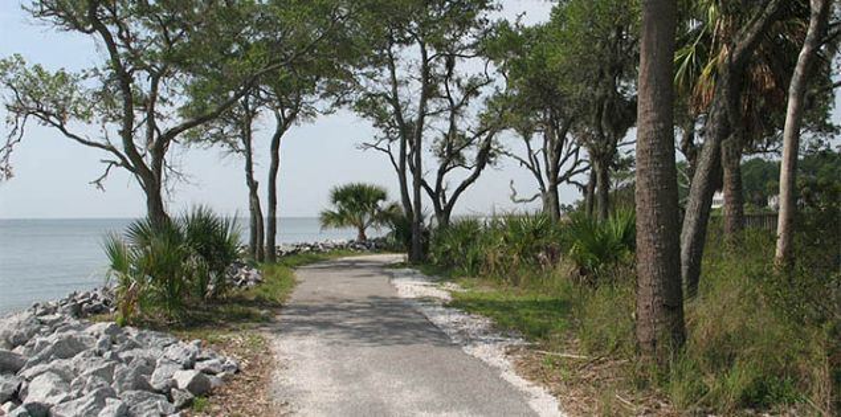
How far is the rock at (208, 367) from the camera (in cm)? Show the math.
Edges: (194, 367), (222, 365)
Physical size ≈ 28.8 cm
Size in pixels = √((222 - 194)² + (367 - 365)²) = 28 px
Focal length ≈ 740 px
Distance from the camera = focal length · physical size / size in pixels = 740 · 28.8 / 28 = 761.1 cm
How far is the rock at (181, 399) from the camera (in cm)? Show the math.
Edges: (170, 398), (195, 398)
Physical size ≈ 21.6 cm
Size in pixels = 195 - 170 = 25 px
Distance from the camera = focal length · physical size / size in pixels = 740 · 21.6 / 25 = 639.4 cm
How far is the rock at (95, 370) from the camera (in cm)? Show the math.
Edges: (79, 372), (112, 376)
Physical size ≈ 31.6 cm
Size in pixels = √((112 - 79)² + (376 - 372)²) = 33 px
Distance from the camera = focal length · physical size / size in pixels = 740 · 31.6 / 33 = 708.6 cm
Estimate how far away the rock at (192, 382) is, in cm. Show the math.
Edges: (173, 374), (211, 389)
Physical size ≈ 37.4 cm
Size in pixels = √((211 - 173)² + (389 - 374)²) = 41 px
Distance from the camera = focal length · physical size / size in pixels = 740 · 37.4 / 41 = 675.0 cm
